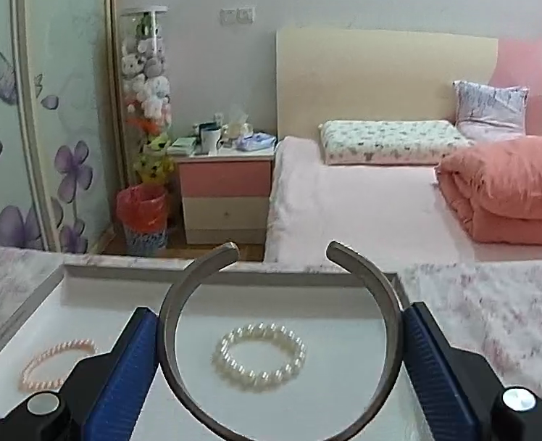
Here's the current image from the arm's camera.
farther item, point (206, 105) vs point (532, 346)	Point (206, 105).
point (474, 115) depth value	2.02 metres.
depth reading for point (456, 103)	2.08 metres.
deeper of point (259, 151) and point (419, 168)	Point (259, 151).
